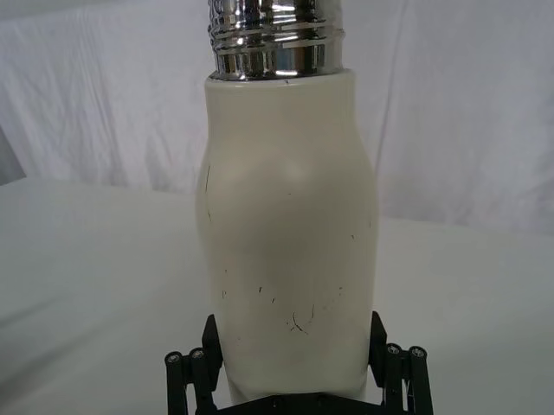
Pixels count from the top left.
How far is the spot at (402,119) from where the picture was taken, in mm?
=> 451 millimeters.
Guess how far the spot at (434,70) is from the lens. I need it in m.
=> 0.415 meters.
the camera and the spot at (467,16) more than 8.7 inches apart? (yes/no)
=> Yes.
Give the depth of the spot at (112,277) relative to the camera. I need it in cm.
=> 37.7 centimeters.
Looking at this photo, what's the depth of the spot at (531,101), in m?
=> 0.393 meters.
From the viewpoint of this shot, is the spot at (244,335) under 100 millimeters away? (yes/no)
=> No.
